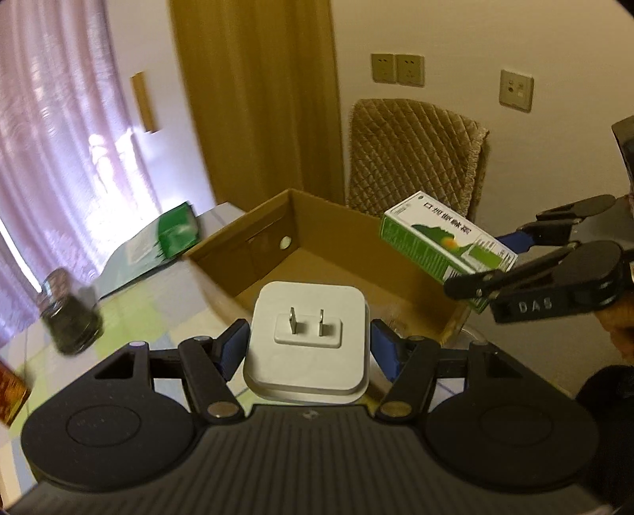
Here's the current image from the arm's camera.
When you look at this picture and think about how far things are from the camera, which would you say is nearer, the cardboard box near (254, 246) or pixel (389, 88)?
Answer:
Going with the cardboard box near (254, 246).
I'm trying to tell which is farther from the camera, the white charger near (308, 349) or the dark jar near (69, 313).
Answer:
The dark jar is deeper.
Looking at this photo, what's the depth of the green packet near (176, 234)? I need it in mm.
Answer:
That's 554 mm.
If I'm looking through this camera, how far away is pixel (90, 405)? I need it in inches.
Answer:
Looks like 1.9 in.
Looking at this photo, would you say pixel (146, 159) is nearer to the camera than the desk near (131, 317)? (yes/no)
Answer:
no
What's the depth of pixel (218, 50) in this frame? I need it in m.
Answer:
It's about 0.545 m away.
